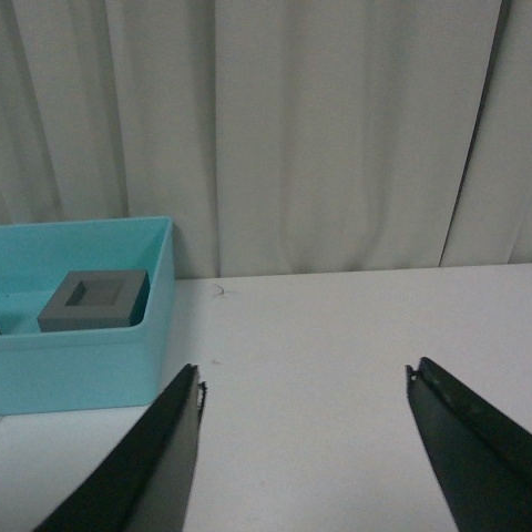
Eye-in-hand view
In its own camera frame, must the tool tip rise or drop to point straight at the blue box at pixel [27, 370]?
Down
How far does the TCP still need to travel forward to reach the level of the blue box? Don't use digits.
Two hundred fifteen millimetres
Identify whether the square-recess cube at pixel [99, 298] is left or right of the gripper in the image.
Left
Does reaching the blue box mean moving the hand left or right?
Left
